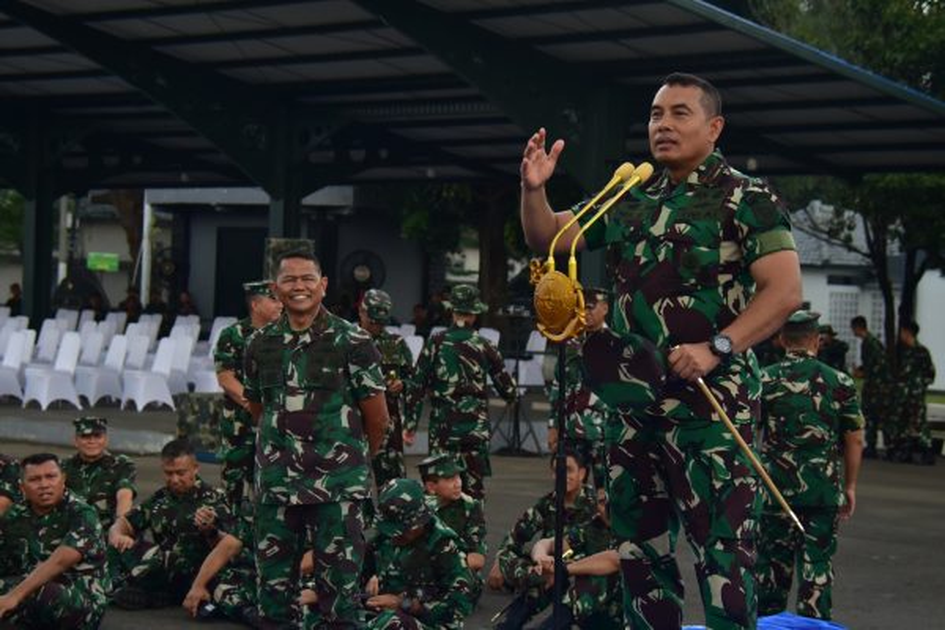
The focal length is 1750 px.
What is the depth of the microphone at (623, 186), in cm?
507.4
